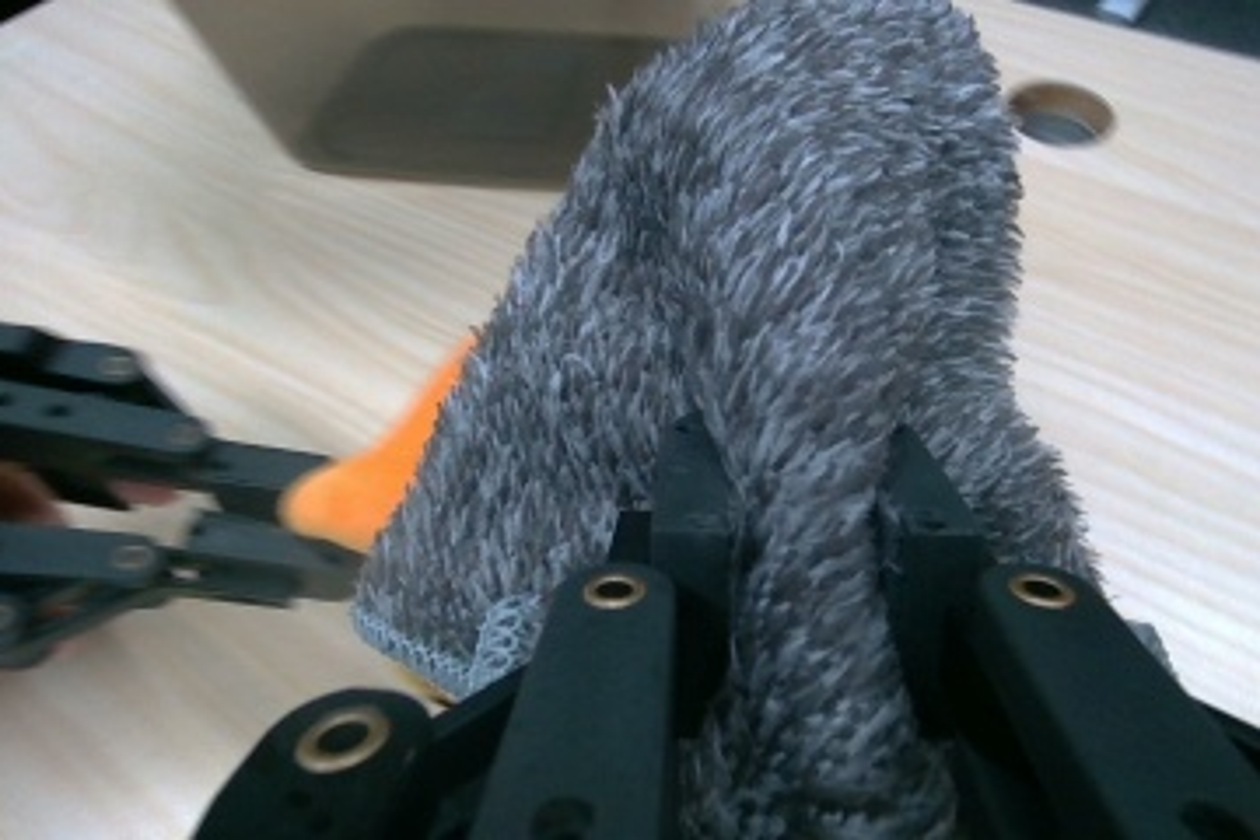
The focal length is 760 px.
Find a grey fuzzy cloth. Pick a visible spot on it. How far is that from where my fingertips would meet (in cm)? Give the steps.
Where the fingertips would meet: pixel (776, 464), depth ~ 11.2 cm
Grey fuzzy cloth: pixel (799, 264), depth ~ 8.9 cm
Ahead = object depth - fingertip depth = 8.9 - 11.2 = -2.3 cm
Right of the fingertips ~ 0.1 cm
Down from the fingertips ~ -2.5 cm
Total distance = sqrt(ahead**2 + right**2 + down**2) = sqrt((-2.3)**2 + 0.1**2 + (-2.5)**2) = 3.4 cm
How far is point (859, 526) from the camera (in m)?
0.081
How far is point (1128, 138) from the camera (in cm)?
34.2
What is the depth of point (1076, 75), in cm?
37.0
